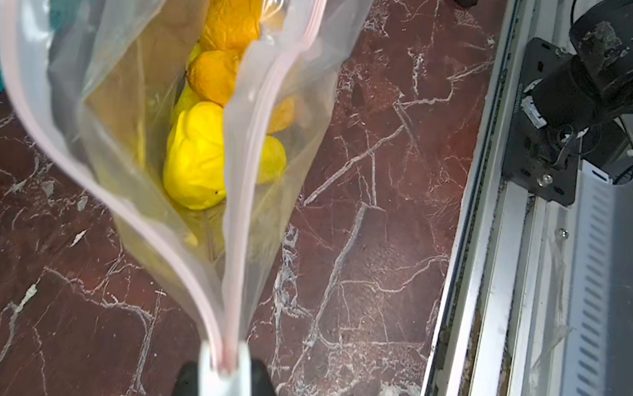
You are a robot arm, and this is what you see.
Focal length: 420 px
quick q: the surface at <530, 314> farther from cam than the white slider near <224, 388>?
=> yes
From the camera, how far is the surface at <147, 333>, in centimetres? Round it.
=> around 32cm
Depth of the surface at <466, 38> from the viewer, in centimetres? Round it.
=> around 55cm
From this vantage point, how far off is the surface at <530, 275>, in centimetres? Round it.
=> around 46cm
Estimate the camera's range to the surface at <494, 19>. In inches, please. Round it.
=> around 23in
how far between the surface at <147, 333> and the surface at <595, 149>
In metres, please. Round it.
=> around 0.50m
